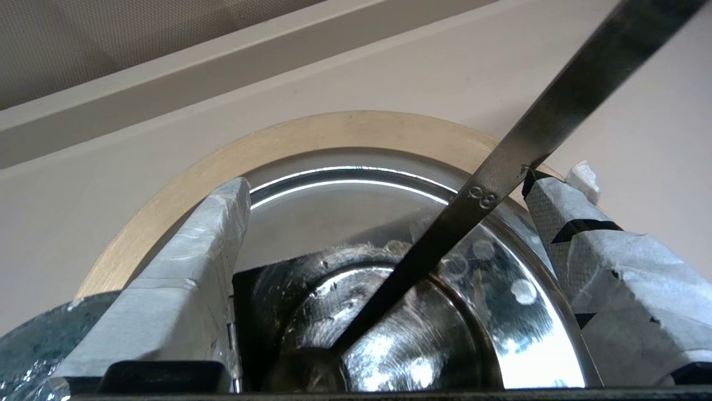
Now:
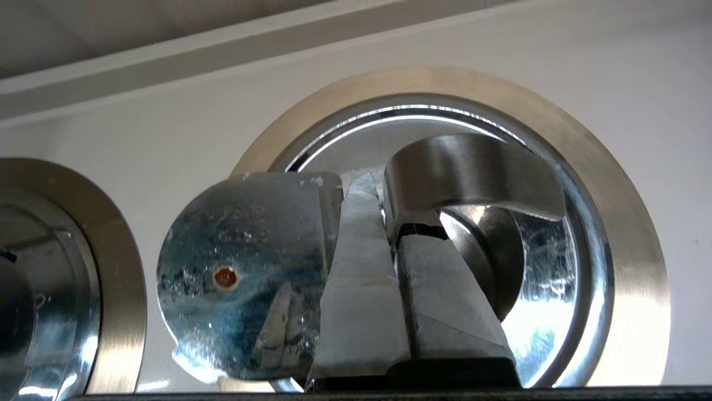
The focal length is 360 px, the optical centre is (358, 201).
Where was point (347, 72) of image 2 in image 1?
[238, 131]
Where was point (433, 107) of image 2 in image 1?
[350, 167]
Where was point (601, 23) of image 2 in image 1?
[552, 32]
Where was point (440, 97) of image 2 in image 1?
[358, 153]
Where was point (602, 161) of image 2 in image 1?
hidden
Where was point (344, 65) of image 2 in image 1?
[234, 123]
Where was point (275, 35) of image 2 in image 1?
[133, 95]
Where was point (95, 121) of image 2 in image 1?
out of view
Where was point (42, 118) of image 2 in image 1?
out of view
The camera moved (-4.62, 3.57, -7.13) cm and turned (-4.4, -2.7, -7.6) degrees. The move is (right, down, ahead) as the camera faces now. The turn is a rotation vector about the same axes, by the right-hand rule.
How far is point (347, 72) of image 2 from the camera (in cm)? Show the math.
Same point in image 1: (238, 131)
Lens distortion: small
Corrected for the turn = (238, 131) rotated by (4.4, 2.7, 7.6) degrees = (267, 89)
Parallax in x = 267 − 347 = -80 px
Pixels from centre = 267 − 358 = -91 px
Depth = (focal length × move right − pixels from centre × move ahead) ÷ parallax = (360 × (-4.62) − (-91) × (-7.13)) ÷ (-80) = (-1663.2 − 648.83) ÷ (-80) = -2312.03 ÷ (-80) = 28.9 cm
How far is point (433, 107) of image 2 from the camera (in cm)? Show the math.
Same point in image 1: (350, 167)
Lens distortion: small
Corrected for the turn = (350, 167) rotated by (4.4, 2.7, 7.6) degrees = (373, 139)
Parallax in x = 373 − 433 = -60 px
Pixels from centre = 373 − 358 = 15 px
Depth = (focal length × move right − pixels from centre × move ahead) ÷ parallax = (360 × (-4.62) − 15 × (-7.13)) ÷ (-60) = (-1663.2 − (-106.95)) ÷ (-60) = -1556.25 ÷ (-60) = 25.9 cm
